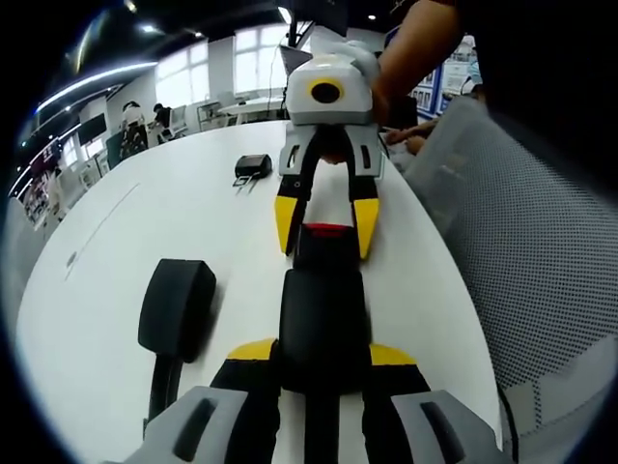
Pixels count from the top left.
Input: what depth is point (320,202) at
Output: 23.8 cm
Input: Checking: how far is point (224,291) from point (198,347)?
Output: 5.1 cm
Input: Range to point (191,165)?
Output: 34.4 cm
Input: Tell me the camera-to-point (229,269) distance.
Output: 16.5 cm
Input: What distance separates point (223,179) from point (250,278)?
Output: 20.7 cm
